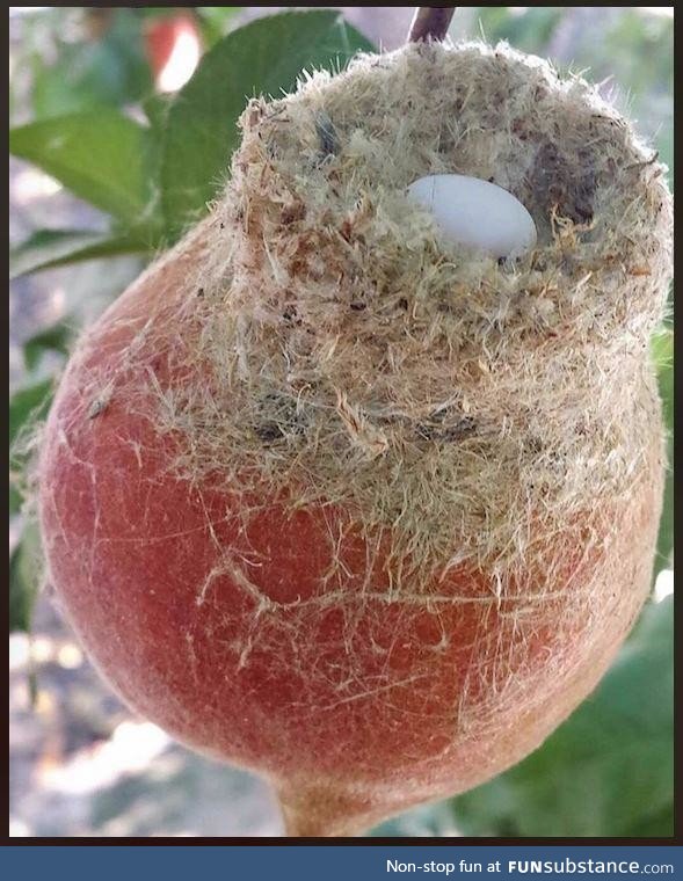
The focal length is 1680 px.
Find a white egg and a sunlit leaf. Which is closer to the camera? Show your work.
White egg: at (476, 213), depth ≈ 15.5 cm
Sunlit leaf: at (231, 92), depth ≈ 18.2 cm
Depths: 15.5 < 18.2
Closer to the camera: white egg
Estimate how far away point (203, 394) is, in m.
0.156
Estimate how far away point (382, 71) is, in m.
0.162
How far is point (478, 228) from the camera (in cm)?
15.3
